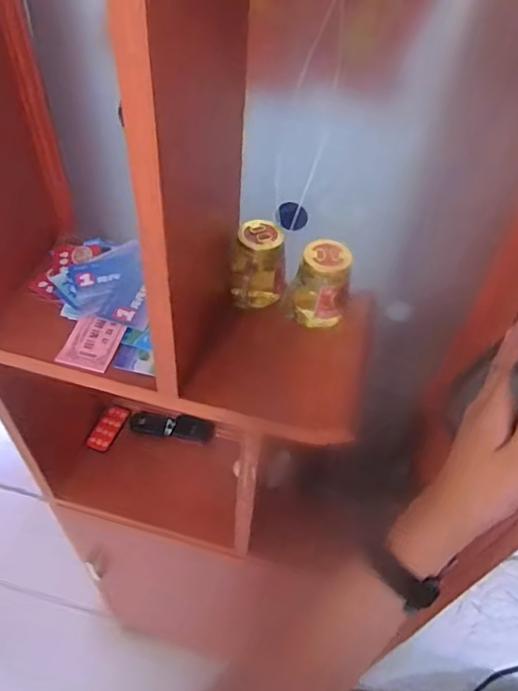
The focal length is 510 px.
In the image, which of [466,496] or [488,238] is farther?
[488,238]

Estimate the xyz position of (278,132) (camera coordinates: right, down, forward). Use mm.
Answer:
(21, -223, 539)

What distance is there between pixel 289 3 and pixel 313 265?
23.1 cm

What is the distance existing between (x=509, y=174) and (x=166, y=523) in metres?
0.842

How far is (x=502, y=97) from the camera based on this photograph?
0.436 metres

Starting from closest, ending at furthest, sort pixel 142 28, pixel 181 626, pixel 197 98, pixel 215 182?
1. pixel 142 28
2. pixel 197 98
3. pixel 215 182
4. pixel 181 626

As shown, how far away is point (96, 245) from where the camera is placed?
631 mm

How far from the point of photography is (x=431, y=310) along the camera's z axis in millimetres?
576

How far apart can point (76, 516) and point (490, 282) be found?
0.798m

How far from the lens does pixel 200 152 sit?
1.566 ft

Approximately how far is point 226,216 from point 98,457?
21.36 inches

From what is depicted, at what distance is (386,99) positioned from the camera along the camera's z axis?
0.487 meters

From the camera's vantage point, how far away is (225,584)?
1132mm

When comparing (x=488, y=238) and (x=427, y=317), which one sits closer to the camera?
(x=488, y=238)

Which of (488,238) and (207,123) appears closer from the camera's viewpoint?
(207,123)

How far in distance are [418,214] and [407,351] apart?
0.157m

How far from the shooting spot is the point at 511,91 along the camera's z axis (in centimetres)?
42.8

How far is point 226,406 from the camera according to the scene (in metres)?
0.504

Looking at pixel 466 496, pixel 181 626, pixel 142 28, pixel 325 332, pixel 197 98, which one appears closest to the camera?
pixel 142 28

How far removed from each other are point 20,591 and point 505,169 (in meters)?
1.819

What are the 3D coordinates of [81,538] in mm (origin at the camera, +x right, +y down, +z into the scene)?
(-336, 365, 969)

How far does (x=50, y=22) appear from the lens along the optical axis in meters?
0.485

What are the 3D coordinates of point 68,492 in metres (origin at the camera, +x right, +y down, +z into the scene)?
(-0.333, 0.257, 0.898)
